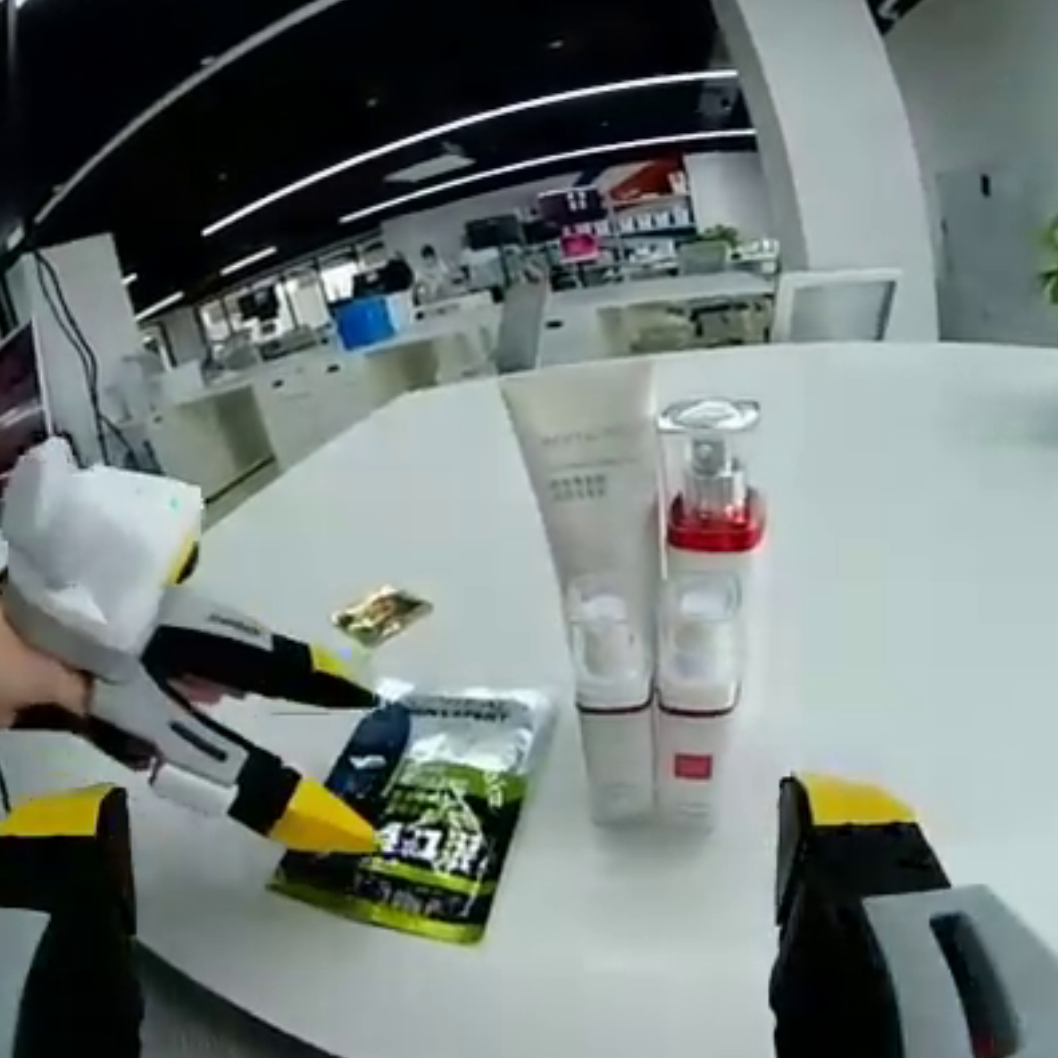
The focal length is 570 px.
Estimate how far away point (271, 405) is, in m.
3.007
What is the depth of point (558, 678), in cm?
32.3
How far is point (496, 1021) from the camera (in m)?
0.153
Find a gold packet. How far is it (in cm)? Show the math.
Location: (389, 609)
Endpoints: (346, 634), (414, 597)
Span in the image = sqrt((414 - 346)^2 + (634 - 597)^2) = 77 px
Actual span ≈ 6.2 cm
Distance from the camera = focal length * actual span / span in the image = 570 * 6.2 / 77 = 45.9 cm
